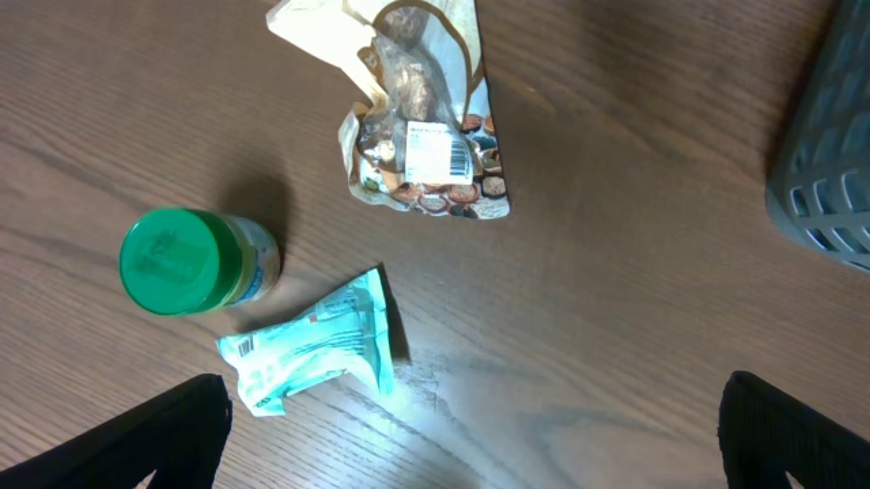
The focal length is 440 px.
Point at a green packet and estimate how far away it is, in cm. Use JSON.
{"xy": [301, 352], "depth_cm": 28.8}
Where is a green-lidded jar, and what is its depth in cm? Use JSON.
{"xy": [200, 258], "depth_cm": 25.8}
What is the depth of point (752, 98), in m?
0.311
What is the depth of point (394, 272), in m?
0.332
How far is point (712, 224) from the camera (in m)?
0.310
